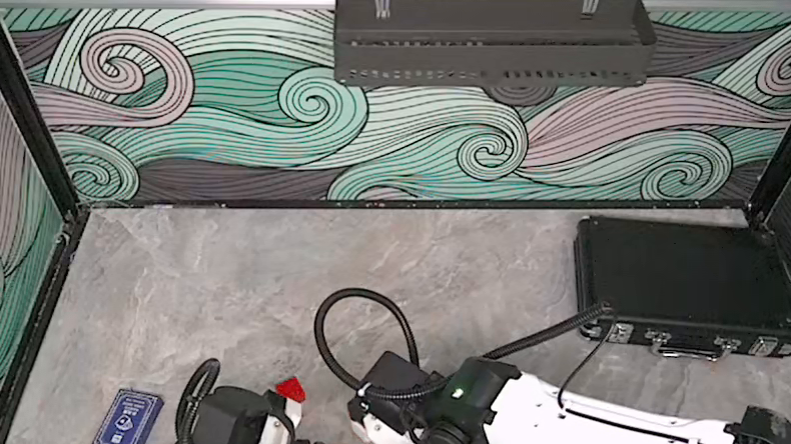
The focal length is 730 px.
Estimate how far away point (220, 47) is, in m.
1.07
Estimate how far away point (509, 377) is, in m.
0.61
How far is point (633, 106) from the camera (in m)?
1.14
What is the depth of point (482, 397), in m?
0.60
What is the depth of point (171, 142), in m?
1.18
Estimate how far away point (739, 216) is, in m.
1.24
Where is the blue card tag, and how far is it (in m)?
(124, 431), 0.945 m
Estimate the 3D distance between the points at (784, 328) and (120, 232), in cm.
101.2
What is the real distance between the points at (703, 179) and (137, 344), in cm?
96.1
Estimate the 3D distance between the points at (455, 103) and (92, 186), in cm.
63.1
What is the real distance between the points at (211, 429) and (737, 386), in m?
0.74
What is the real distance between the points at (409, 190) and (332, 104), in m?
0.22
